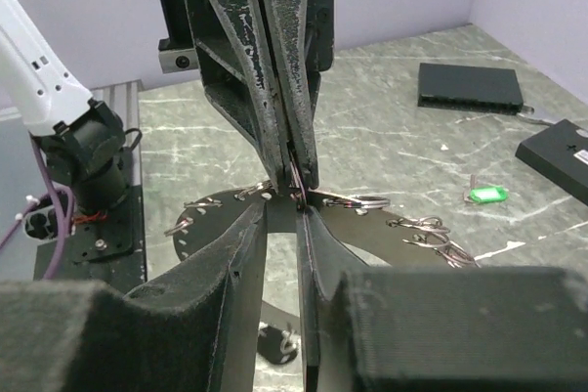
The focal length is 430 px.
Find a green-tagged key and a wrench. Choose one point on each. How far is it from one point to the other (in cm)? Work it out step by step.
Green-tagged key: pixel (484, 196), depth ≈ 54.7 cm
Wrench: pixel (533, 113), depth ≈ 66.6 cm
Gap in the image plane ≈ 17.7 cm
Depth gap = 66.6 − 54.7 = 11.9 cm
Total distance = √(gap in the image plane² + depth gap²) = √(17.7² + 11.9²) = 21.3 cm
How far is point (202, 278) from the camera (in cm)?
8.2
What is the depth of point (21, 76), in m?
0.42
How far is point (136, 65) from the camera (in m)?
0.77
